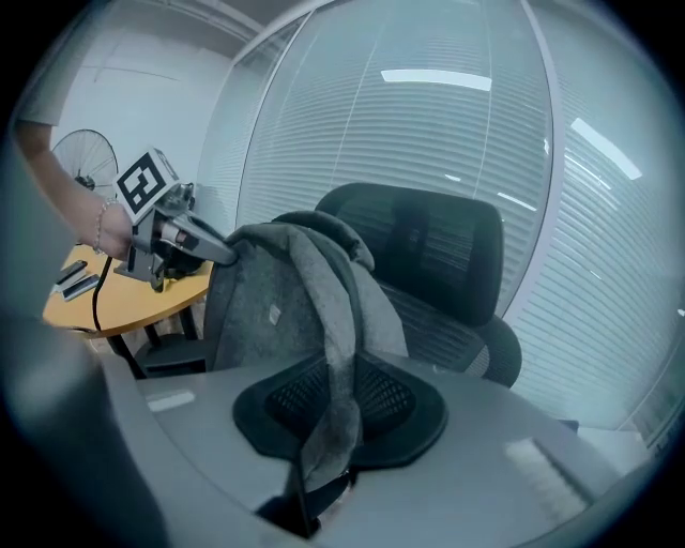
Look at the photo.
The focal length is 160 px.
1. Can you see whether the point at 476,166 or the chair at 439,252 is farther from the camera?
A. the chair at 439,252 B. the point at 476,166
B.
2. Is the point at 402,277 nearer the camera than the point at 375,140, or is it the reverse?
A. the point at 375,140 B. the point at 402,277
B.
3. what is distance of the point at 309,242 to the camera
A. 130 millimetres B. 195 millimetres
A.
